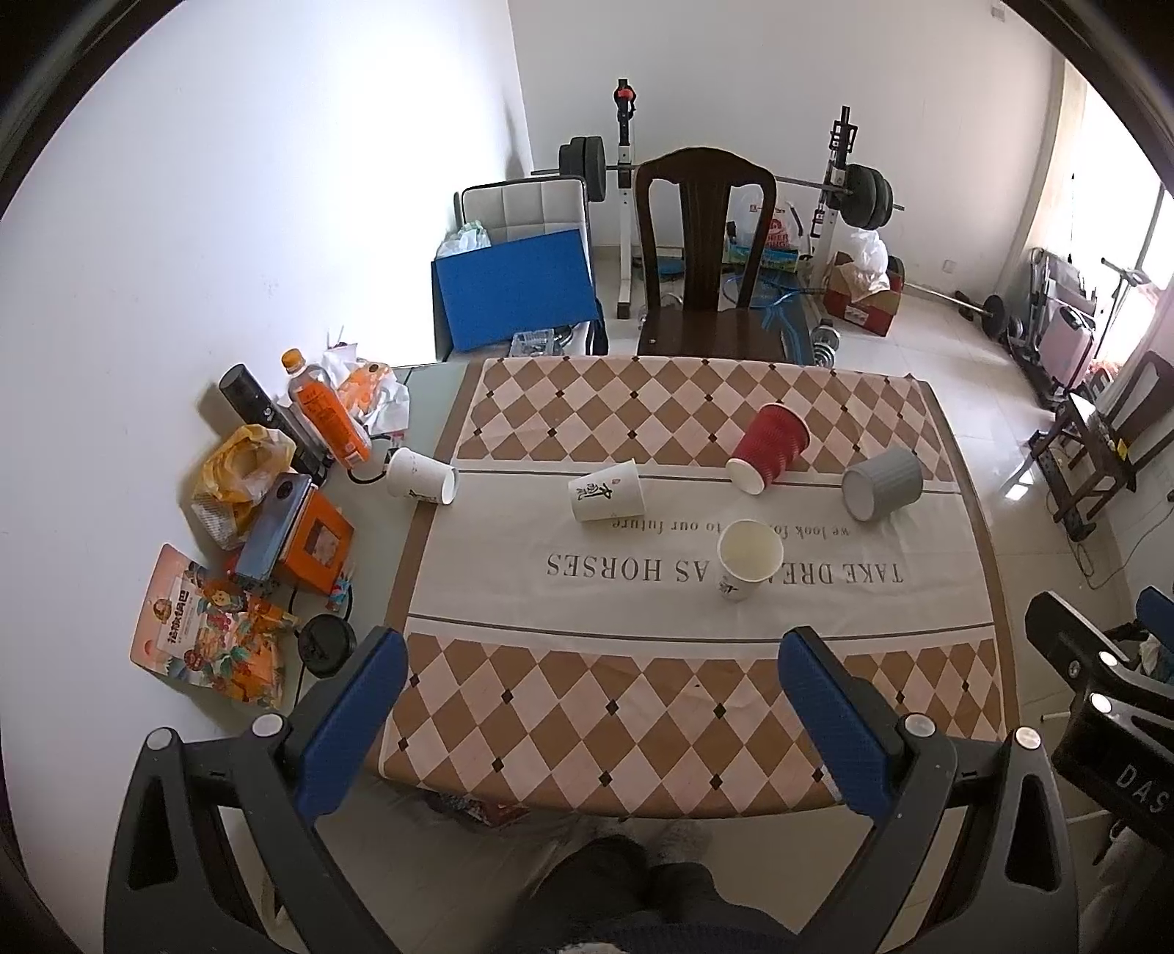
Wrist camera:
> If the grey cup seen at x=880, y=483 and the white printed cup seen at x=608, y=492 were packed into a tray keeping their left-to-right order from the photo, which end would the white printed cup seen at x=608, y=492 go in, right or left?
Left.
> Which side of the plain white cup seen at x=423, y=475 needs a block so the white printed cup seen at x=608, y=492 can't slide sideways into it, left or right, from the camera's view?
Right.
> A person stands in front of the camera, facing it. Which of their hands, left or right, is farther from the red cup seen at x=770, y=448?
Right.
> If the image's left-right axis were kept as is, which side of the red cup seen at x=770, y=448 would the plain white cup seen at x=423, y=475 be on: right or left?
Left.
